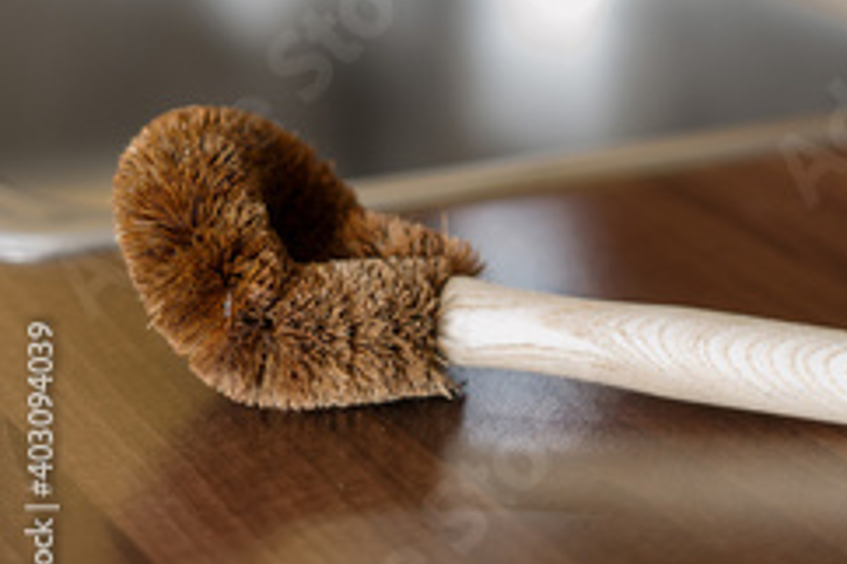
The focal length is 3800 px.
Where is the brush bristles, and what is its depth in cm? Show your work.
Location: (278, 267)
Edge pixels: (124, 159), (453, 390)
Span in the image = sqrt((453 - 124)^2 + (390 - 159)^2) = 402 px
True span ≈ 9.8 cm
Distance = focal length * true span / span in the image = 3800 * 9.8 / 402 = 92.6 cm
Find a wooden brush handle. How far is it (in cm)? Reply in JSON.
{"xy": [750, 362], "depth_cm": 91.2}
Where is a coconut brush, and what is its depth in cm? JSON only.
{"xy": [428, 306], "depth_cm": 92.7}
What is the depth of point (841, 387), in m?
0.909
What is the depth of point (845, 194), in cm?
110.8
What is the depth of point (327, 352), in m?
0.924
